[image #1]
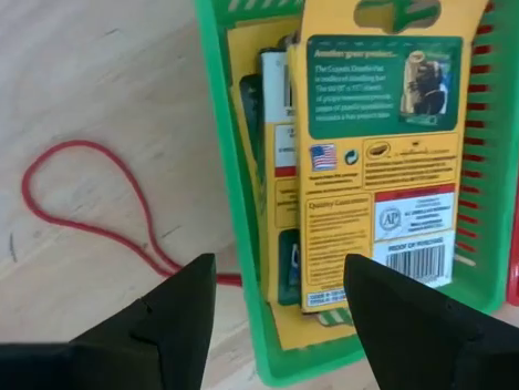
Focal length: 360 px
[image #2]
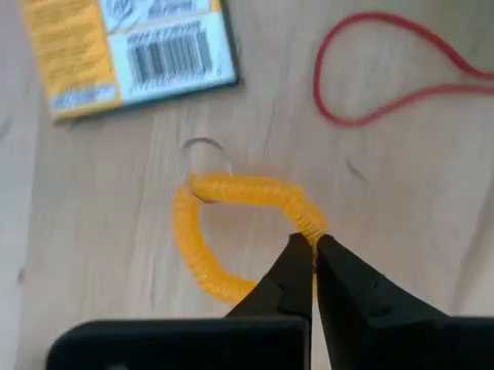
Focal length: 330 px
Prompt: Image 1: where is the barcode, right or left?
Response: right

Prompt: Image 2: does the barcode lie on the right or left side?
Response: left

